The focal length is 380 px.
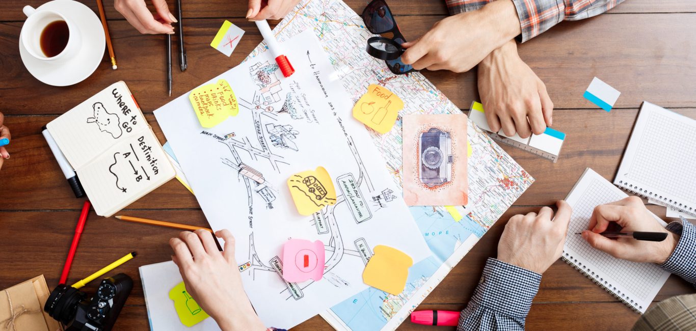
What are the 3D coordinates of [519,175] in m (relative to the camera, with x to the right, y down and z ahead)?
(0.40, 0.02, 0.90)

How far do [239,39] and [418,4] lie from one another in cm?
44

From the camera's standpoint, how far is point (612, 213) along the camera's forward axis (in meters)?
0.84

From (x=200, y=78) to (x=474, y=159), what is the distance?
2.23ft

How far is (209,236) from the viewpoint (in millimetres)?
829

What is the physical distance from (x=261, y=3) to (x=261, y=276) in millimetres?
629

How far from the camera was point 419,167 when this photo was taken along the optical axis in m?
0.90

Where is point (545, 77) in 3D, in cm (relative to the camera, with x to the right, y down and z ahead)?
(48, -21, 92)

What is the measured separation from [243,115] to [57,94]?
0.45m

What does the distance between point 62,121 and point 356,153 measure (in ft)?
2.30

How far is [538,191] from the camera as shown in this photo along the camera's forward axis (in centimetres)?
90

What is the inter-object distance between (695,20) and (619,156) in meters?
0.39

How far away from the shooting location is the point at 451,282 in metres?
0.89

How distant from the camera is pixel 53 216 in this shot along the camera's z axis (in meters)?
0.90

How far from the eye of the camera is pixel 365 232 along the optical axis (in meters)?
0.88

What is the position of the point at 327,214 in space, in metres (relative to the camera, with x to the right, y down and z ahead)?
(-0.05, 0.11, 0.89)

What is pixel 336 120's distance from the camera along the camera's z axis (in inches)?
35.4

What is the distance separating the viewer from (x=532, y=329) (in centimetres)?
90
